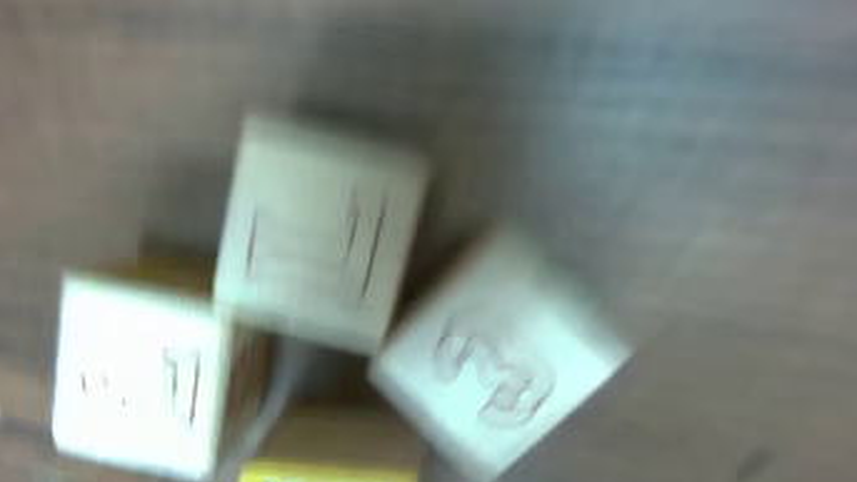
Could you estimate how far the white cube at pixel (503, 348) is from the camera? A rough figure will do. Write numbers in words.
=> thirteen centimetres
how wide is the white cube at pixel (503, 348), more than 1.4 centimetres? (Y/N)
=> Y
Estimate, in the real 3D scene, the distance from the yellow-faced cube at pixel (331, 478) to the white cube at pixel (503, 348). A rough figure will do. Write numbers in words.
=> four centimetres
